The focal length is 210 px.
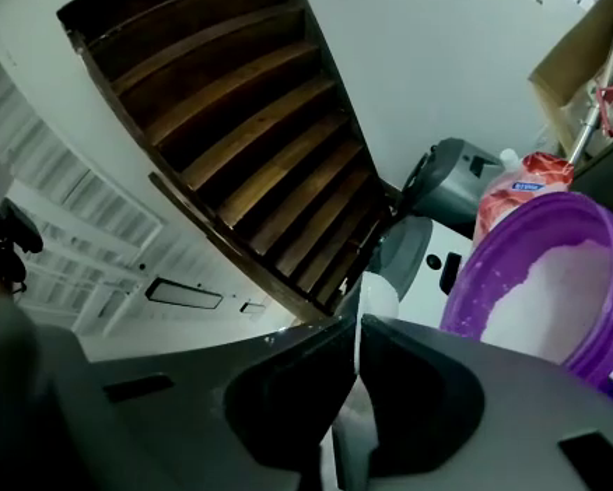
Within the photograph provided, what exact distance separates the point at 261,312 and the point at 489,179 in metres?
4.790

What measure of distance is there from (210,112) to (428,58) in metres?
1.183

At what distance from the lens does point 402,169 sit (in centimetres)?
151.3

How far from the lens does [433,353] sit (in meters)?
0.060

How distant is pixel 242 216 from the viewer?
3.914ft

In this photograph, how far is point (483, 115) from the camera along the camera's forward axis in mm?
736

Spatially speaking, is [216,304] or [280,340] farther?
[216,304]

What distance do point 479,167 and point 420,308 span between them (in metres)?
0.832

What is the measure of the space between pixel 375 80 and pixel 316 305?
1.742m

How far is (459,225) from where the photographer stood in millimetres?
872

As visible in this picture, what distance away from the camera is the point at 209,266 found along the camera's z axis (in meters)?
2.744

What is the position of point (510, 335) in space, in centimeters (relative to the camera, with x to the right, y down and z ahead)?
(18.0, 9.4, 13.4)

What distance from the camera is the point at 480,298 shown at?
17.5 cm

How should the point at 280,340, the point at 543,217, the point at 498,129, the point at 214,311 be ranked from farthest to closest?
the point at 214,311 → the point at 498,129 → the point at 543,217 → the point at 280,340

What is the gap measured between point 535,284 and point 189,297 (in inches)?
99.26

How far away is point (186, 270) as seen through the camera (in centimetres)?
239.7

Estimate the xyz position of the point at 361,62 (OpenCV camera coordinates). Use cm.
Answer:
(29.2, -115.2, 99.5)

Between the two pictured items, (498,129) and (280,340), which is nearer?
(280,340)

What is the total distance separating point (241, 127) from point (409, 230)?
1046 millimetres

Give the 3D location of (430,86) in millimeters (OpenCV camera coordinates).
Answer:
(660, -896, 833)

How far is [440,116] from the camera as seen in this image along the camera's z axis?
0.937 metres

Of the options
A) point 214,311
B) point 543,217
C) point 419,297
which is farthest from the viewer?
point 214,311
